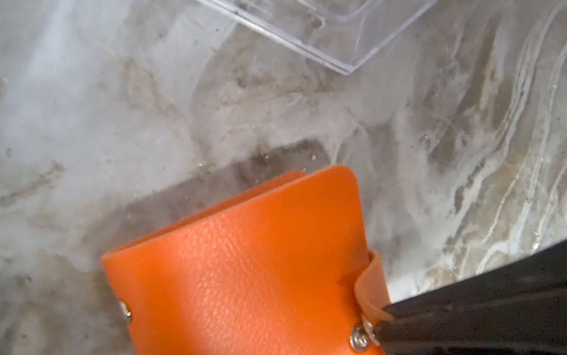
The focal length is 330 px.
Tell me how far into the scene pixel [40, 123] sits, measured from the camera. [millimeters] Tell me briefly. The estimated depth of pixel [40, 123] from the camera is 81 millimeters.
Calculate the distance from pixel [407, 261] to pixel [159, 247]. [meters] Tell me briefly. The distance from pixel [407, 261] to pixel [159, 247] is 0.097 meters.
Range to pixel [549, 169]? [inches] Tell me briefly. From the viewpoint of this photo, pixel [549, 169] is 7.0 inches away.
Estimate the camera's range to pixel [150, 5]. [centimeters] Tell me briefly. From where the picture was taken, pixel [150, 5] is about 9.8 centimeters away.
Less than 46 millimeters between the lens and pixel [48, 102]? No.
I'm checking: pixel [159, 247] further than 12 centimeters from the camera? No.
